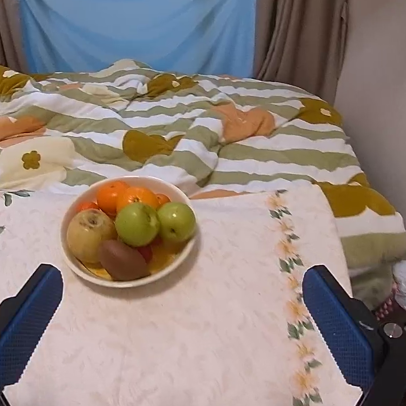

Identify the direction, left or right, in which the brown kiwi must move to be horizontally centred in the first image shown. Right
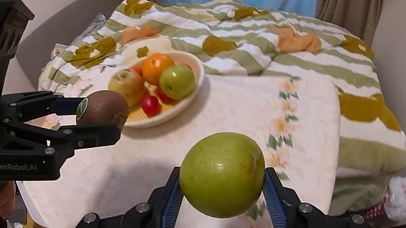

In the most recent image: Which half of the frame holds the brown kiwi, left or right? Left
